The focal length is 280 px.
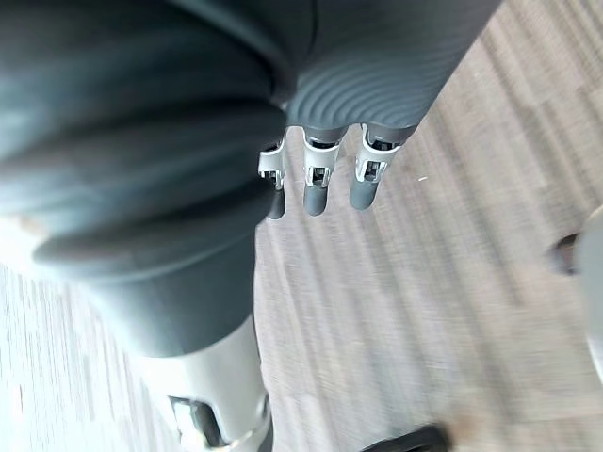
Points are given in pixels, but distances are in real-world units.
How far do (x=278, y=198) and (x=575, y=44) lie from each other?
67.1 centimetres

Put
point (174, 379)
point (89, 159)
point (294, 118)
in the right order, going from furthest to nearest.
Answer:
1. point (294, 118)
2. point (174, 379)
3. point (89, 159)

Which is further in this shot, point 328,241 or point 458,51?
point 328,241

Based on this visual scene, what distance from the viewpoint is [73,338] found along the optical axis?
1.144 m

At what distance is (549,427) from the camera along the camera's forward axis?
46.5cm

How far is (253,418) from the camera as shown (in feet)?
0.241

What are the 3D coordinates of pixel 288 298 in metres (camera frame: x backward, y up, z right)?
(-0.709, -0.154, -0.015)

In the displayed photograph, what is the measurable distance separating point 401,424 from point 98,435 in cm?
108.9

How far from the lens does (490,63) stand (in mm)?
540

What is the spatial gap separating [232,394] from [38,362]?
174.1cm

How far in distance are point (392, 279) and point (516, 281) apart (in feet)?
0.684

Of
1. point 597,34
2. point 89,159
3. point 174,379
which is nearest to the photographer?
point 89,159

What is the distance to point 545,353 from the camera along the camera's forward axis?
477mm

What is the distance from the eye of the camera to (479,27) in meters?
0.073

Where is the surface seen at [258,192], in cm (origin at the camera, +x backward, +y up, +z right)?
(-6.6, 1.0, -0.8)

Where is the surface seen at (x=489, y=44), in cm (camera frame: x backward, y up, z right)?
(-54.2, 36.6, 36.9)

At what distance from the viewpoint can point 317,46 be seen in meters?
0.057

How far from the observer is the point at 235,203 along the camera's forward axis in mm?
61

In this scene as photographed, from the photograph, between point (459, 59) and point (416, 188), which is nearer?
point (459, 59)

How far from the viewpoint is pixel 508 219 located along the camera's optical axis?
0.513 meters

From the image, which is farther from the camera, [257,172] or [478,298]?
[478,298]

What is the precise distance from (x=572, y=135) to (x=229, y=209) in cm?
65.9

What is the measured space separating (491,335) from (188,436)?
60.0cm
